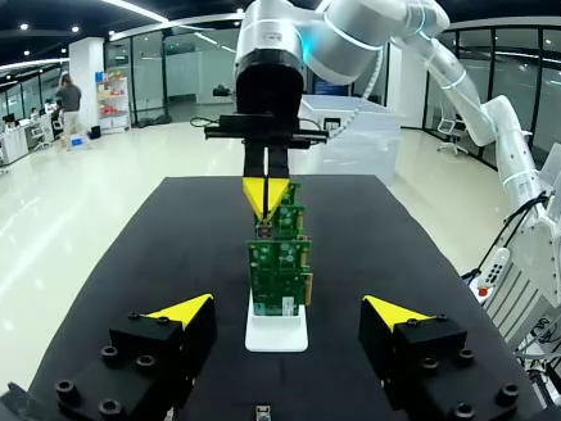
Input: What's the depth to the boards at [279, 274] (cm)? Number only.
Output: 29
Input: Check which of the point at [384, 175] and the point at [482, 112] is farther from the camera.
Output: point at [384, 175]
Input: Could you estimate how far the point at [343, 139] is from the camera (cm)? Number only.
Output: 245
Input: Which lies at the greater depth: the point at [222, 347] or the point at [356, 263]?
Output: point at [356, 263]
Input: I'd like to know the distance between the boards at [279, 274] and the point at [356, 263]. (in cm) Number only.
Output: 23
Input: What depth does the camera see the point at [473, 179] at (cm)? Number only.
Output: 314
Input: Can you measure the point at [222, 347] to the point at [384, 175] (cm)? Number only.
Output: 266
